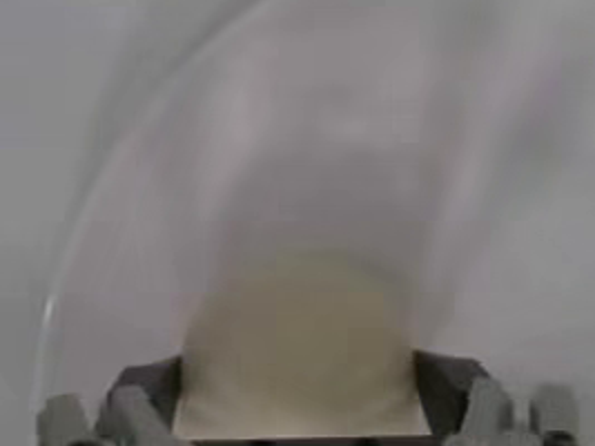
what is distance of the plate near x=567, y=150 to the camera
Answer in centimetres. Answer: The camera is 25.1 centimeters from the plate near x=567, y=150.
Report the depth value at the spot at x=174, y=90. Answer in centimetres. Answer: 22.8 centimeters, roughly.
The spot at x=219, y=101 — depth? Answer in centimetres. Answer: The spot at x=219, y=101 sits about 23.3 centimeters away.
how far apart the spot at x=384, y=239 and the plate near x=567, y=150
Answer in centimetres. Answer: Roughly 6.9 centimeters.
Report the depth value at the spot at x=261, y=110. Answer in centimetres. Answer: It's roughly 23.8 centimeters from the lens.
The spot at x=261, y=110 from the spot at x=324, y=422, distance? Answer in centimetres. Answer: It comes to 10.1 centimeters.
